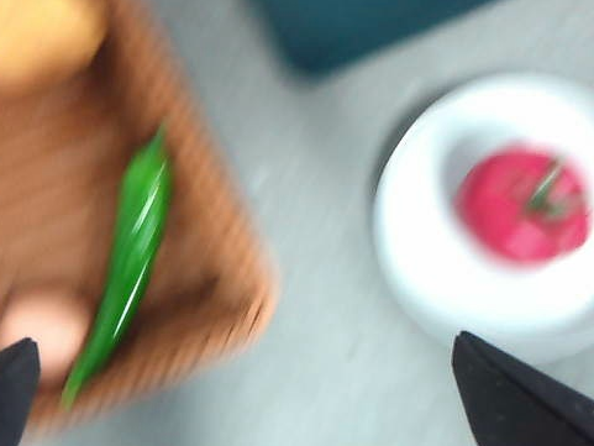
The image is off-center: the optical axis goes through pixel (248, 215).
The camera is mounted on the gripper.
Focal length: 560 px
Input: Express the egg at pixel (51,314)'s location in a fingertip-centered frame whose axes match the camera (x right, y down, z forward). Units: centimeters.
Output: (-12.4, 3.2, 22.8)
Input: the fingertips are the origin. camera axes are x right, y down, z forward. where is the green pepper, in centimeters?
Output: (-6.7, -4.2, 23.1)
